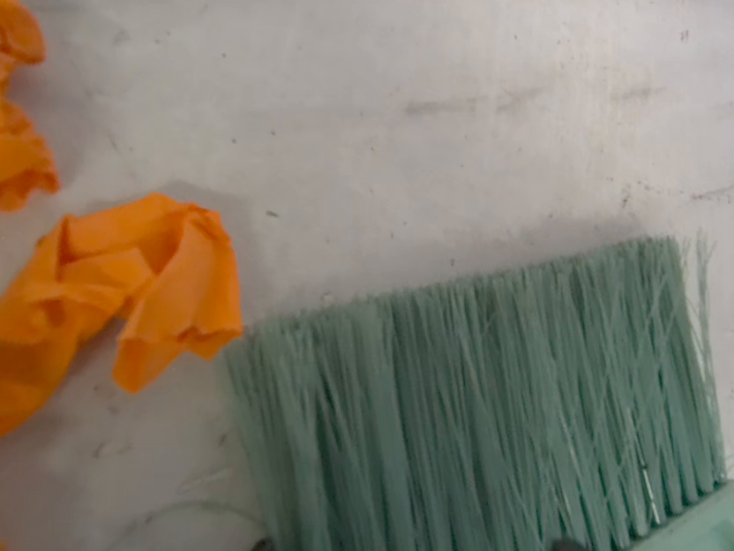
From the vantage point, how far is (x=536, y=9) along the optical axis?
6.15 inches

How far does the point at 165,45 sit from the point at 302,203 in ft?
0.117

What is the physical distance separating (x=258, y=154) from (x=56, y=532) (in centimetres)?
6.4

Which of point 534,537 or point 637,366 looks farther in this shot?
point 637,366

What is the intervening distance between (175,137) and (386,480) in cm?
6.7

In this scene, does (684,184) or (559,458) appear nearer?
(559,458)

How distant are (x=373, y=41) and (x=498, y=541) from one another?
0.099 metres

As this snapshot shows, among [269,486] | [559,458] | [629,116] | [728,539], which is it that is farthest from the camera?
[629,116]

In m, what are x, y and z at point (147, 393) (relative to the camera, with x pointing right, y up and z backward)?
(-0.034, -0.017, -0.099)

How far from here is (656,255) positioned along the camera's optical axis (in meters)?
0.152

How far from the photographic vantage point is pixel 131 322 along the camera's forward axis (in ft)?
0.291

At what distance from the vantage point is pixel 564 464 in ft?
0.399

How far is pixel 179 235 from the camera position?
3.77 inches

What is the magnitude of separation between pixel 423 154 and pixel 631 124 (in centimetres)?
7.7

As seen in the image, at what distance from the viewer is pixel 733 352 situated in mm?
174

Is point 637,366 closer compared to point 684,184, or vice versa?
point 637,366

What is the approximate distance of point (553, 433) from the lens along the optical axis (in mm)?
122

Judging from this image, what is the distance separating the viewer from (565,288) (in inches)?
5.24

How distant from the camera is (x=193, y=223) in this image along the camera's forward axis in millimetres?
96

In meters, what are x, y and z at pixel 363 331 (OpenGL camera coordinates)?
(0.000, -0.009, -0.110)

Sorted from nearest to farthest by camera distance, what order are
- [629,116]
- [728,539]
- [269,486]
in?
1. [269,486]
2. [728,539]
3. [629,116]

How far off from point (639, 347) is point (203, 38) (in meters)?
0.115

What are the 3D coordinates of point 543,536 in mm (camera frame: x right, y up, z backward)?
(35, -47, -116)
